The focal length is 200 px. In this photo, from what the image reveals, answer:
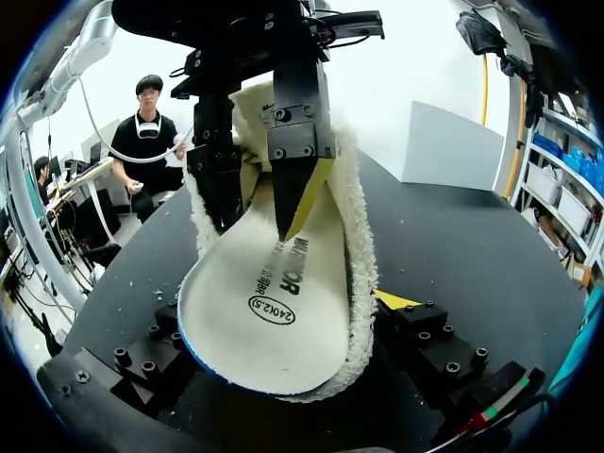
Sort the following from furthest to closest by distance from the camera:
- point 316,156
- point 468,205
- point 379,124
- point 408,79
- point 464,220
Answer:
point 408,79 > point 379,124 > point 468,205 > point 464,220 > point 316,156

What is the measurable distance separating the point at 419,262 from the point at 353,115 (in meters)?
0.503

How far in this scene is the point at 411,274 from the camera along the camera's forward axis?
5.57 inches

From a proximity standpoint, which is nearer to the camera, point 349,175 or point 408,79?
point 349,175

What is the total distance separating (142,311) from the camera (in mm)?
104

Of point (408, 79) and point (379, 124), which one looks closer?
point (379, 124)

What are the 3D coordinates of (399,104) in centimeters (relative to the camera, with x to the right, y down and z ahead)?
(16.0, -19.9, 26.0)

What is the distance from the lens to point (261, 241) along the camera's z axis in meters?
0.103

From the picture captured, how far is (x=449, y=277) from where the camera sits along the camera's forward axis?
13.3 centimetres

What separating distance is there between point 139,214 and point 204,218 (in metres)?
1.219

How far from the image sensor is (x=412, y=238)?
0.180 metres

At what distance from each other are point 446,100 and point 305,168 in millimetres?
1397

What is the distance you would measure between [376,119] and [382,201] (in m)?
0.236

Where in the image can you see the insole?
(274, 312)

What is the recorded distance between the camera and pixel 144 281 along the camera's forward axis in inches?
5.04

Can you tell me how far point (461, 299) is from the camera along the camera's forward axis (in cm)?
11.3

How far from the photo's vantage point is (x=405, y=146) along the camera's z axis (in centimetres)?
27.2

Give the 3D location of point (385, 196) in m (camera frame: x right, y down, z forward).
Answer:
(0.112, -0.038, 0.256)
